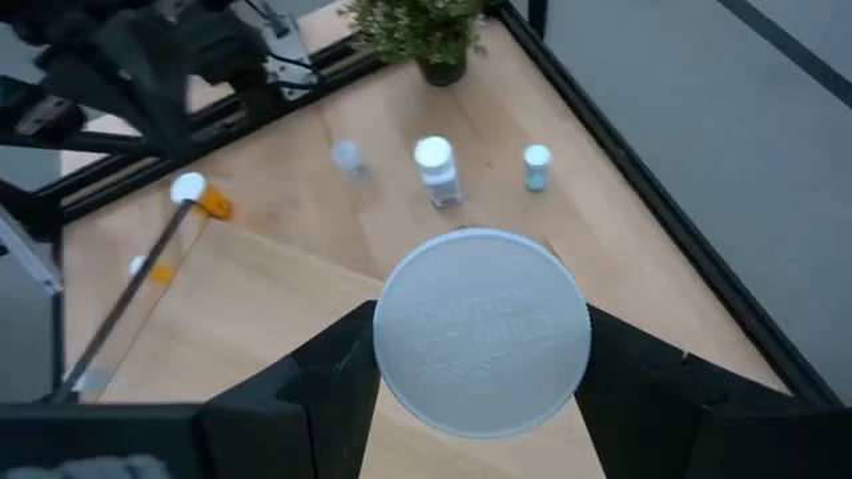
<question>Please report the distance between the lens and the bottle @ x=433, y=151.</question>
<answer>Roughly 45.5 centimetres from the viewpoint.</answer>
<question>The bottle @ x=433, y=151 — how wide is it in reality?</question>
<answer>3.7 centimetres</answer>
